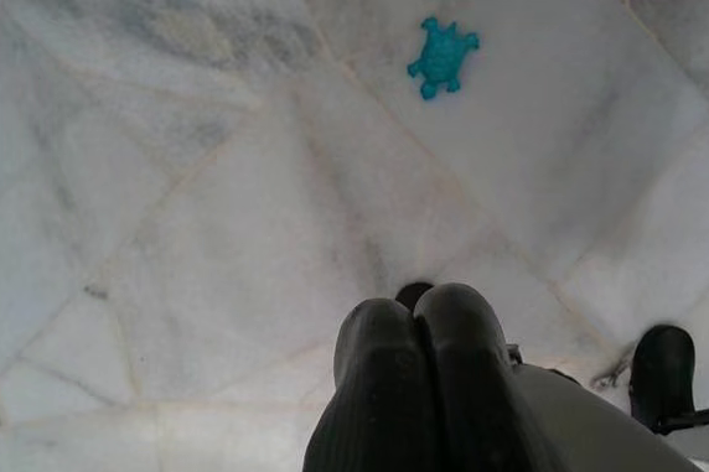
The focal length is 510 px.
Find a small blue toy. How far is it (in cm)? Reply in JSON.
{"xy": [440, 56], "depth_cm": 58.7}
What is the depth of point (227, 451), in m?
0.656
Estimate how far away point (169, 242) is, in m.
0.632
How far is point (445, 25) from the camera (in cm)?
58.7
